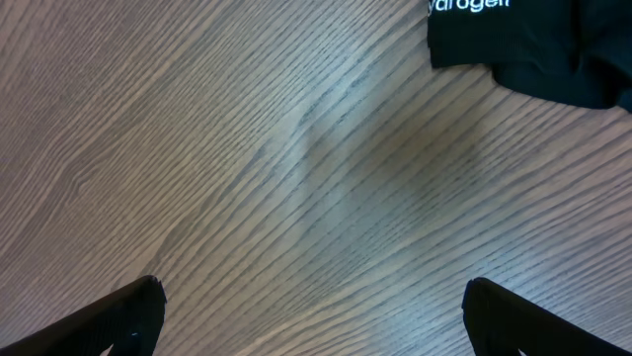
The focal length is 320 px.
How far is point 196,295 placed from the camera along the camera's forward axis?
281 mm

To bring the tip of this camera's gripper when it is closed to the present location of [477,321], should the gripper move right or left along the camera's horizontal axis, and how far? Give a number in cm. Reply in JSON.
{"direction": "right", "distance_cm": 4.6}

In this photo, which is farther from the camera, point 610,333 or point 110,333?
point 610,333

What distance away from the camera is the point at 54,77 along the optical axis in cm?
25.9

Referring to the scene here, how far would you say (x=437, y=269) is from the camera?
23.4 cm

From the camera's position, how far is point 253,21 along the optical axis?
21.9cm

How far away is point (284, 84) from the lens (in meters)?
0.23

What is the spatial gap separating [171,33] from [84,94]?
9.4 cm

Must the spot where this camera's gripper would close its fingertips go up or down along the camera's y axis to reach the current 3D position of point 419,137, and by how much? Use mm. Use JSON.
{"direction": "up", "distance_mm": 61}

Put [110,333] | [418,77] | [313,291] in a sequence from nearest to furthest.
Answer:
[110,333] → [418,77] → [313,291]

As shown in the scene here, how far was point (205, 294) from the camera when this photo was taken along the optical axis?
0.915 ft

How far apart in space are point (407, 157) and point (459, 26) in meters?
0.09

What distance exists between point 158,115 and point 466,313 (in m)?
0.24

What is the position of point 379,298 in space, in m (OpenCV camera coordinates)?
(0.052, 0.094, 0.248)

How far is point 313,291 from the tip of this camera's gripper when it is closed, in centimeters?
17.2

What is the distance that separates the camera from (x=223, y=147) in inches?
9.62

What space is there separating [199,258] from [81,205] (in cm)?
12.0

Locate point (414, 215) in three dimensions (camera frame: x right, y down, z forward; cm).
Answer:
(7.2, 2.7, 22.8)

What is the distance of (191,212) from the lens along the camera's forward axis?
26.3 centimetres

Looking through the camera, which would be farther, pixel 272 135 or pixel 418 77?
pixel 272 135

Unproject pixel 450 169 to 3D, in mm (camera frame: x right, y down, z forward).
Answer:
(93, -5, 216)

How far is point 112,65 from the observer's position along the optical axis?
0.810 ft

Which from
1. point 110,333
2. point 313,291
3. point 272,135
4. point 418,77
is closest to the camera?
point 110,333

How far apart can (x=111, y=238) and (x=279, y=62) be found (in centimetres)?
21.7

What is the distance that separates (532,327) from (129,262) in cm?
31.0

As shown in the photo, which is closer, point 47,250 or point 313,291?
point 313,291

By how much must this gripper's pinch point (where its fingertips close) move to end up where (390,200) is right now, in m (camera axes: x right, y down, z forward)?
(0.055, -0.018, 0.134)
